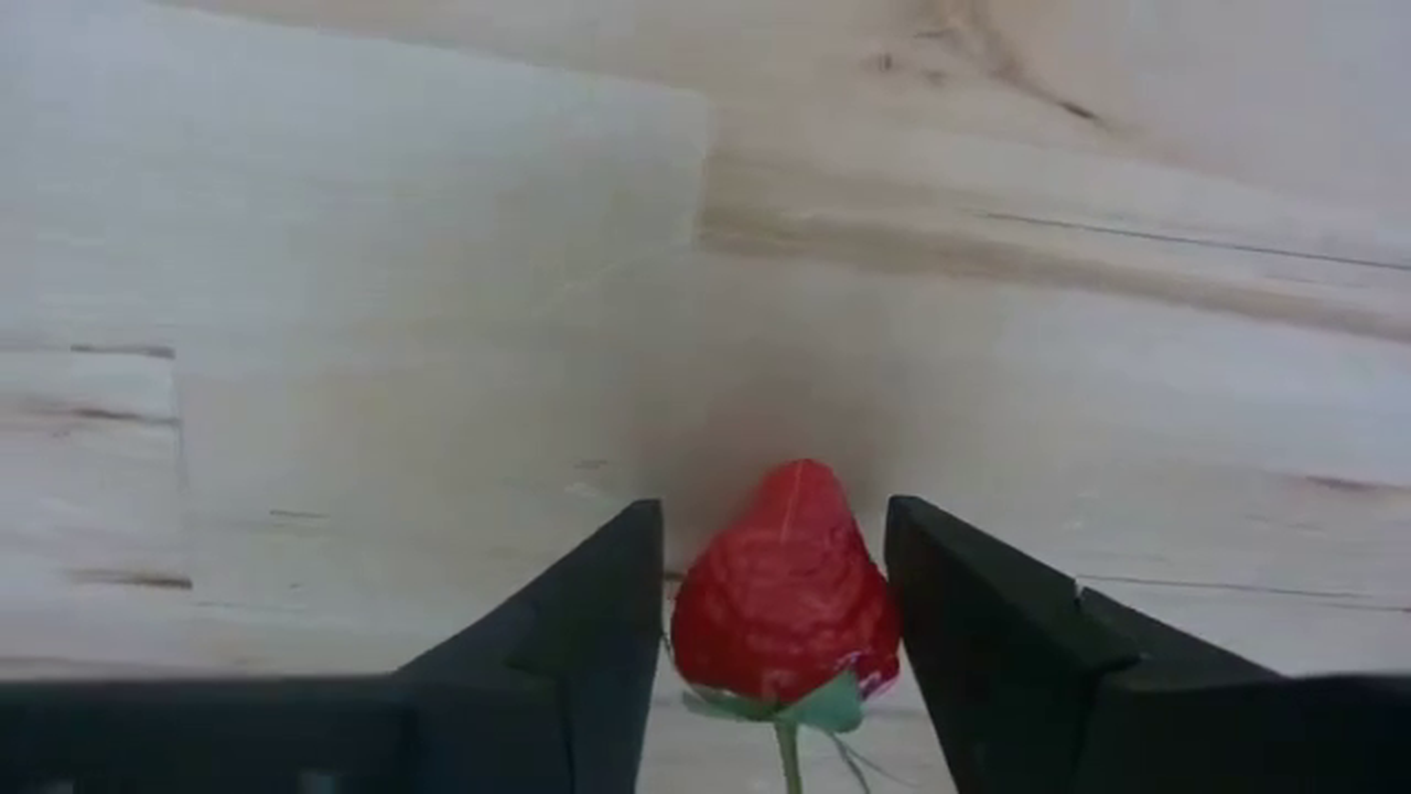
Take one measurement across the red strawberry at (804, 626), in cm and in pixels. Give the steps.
Actual span ≈ 3.0 cm
Endpoints: (671, 626), (898, 626)
Span in pixels = 898 − 671 = 227 px
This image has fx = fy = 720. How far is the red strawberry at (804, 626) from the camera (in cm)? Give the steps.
Distance from the camera = focal length × actual span / span in pixels = 720 × 3.0 / 227 = 9.5 cm
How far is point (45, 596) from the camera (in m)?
0.108
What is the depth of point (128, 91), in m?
0.088
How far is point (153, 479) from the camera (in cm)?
10.4
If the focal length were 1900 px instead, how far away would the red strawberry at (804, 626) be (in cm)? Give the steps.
Distance from the camera = focal length × actual span / span in pixels = 1900 × 3.0 / 227 = 25.1 cm
